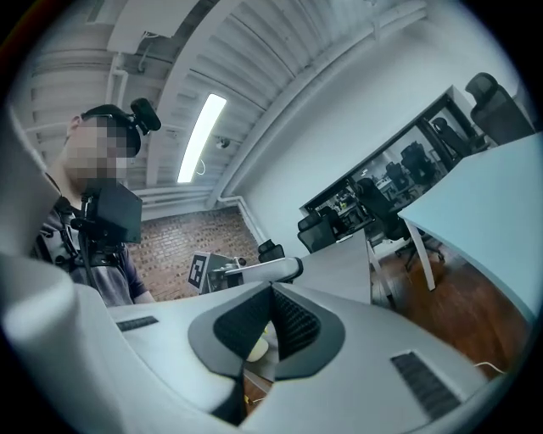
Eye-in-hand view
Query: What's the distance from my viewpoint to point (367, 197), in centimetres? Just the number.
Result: 127.6
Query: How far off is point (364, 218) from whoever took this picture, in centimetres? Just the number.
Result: 188.0
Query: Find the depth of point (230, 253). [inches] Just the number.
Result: 91.1
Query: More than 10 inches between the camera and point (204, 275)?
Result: No.
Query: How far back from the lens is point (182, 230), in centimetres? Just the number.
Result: 189.9
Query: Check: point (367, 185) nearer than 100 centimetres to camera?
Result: No.
